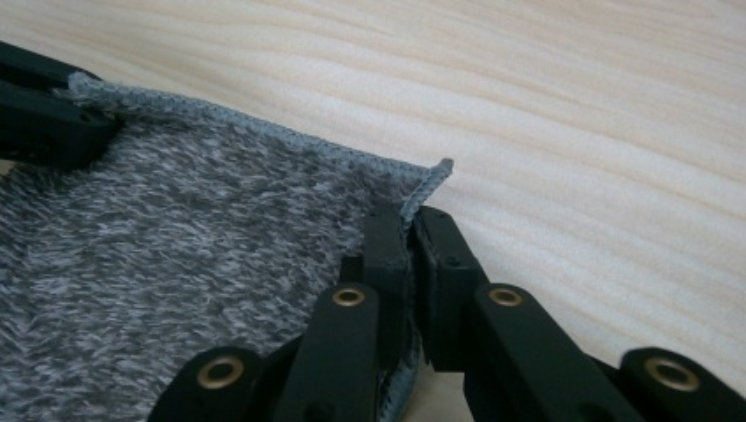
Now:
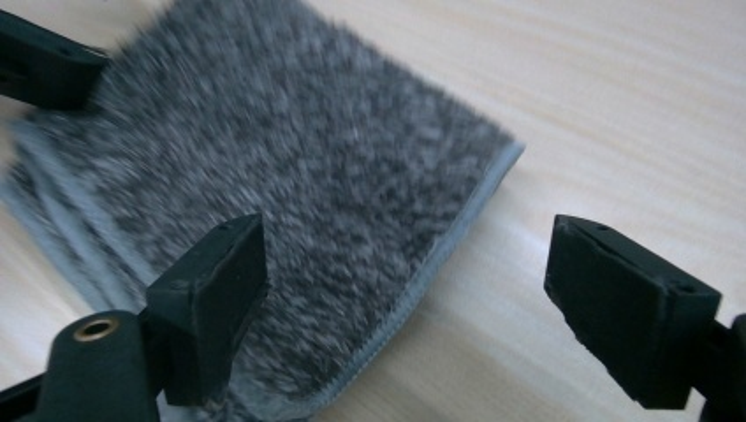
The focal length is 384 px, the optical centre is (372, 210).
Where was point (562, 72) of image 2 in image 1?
[521, 235]
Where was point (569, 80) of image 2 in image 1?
[532, 248]
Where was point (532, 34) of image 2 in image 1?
[476, 159]
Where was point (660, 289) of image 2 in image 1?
on the gripper
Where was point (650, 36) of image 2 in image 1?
[661, 144]
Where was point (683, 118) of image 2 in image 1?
[722, 316]
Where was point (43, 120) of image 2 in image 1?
moved
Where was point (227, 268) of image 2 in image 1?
on the gripper
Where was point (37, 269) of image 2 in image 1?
out of view
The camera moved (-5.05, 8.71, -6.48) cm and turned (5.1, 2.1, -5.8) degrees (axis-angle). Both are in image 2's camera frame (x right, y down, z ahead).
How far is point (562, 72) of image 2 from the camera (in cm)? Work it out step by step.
Same point in image 1: (521, 235)
Lens distortion: small
Corrected for the turn = (521, 235) rotated by (-5.1, -2.1, 5.8) degrees = (502, 283)
Shift in y = 283 − 72 = 211 px
Pixels from centre = 283 − 210 = 73 px
Depth = (focal length × move down − pixels from centre × move ahead) / shift = (384 × 8.71 − 73 × (-6.48)) / 211 = (3344.64 − (-473.04)) / 211 = 3817.68 / 211 = 18.1 cm
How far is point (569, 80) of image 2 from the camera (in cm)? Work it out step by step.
Same point in image 1: (532, 248)
Lens distortion: small
Corrected for the turn = (532, 248) rotated by (-5.1, -2.1, 5.8) degrees = (512, 297)
Shift in y = 297 − 80 = 217 px
Pixels from centre = 297 − 210 = 87 px
Depth = (focal length × move down − pixels from centre × move ahead) / shift = (384 × 8.71 − 87 × (-6.48)) / 217 = (3344.64 − (-563.76)) / 217 = 3908.4 / 217 = 18.0 cm
